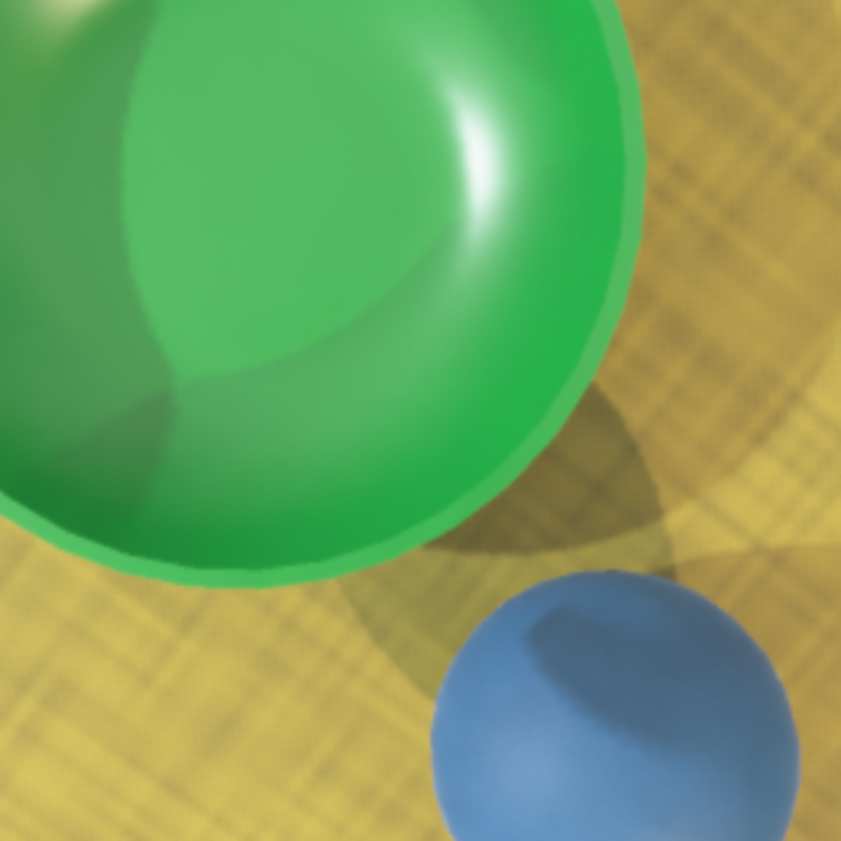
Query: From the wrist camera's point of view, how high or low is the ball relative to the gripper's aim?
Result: 0.02 metres down
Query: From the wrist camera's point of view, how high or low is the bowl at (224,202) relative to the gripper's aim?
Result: 0.04 metres up
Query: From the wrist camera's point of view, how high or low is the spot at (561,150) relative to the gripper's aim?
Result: 0.05 metres up
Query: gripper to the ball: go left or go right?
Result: Right
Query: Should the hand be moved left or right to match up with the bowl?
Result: Left
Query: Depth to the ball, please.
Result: 0.14 metres
